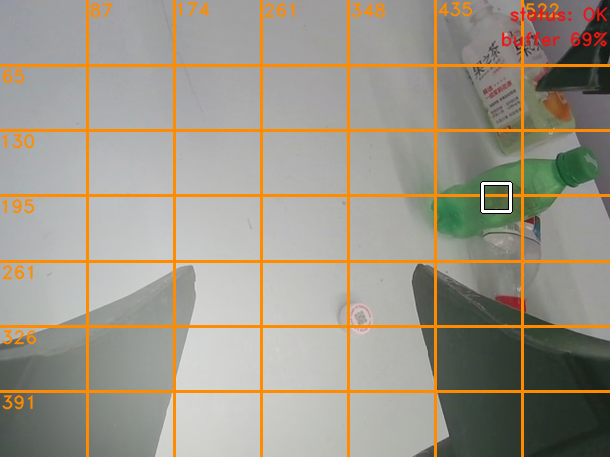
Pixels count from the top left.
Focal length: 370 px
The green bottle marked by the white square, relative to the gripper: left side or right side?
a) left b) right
b
